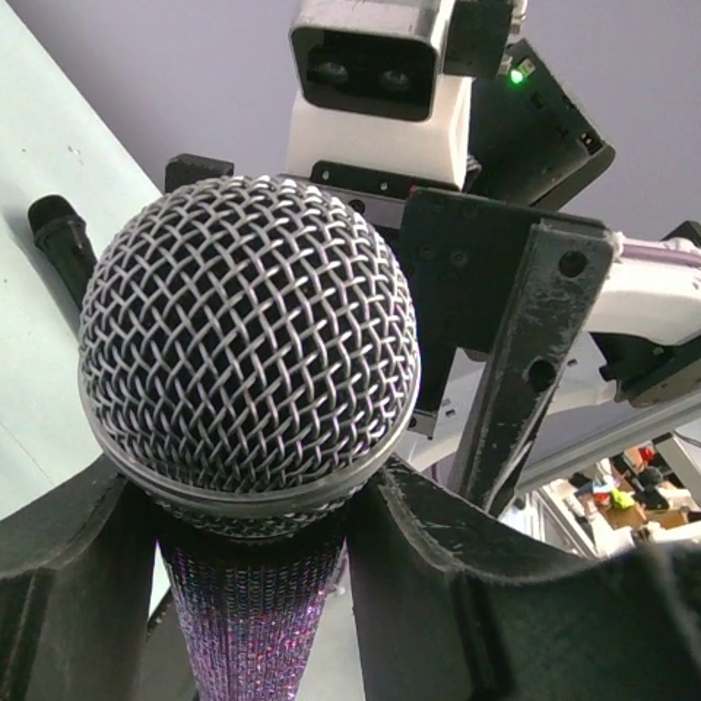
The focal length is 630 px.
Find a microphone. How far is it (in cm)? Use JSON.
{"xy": [247, 335], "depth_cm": 7.1}
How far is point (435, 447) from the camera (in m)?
0.54
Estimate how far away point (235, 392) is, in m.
0.07
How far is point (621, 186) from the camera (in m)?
0.69
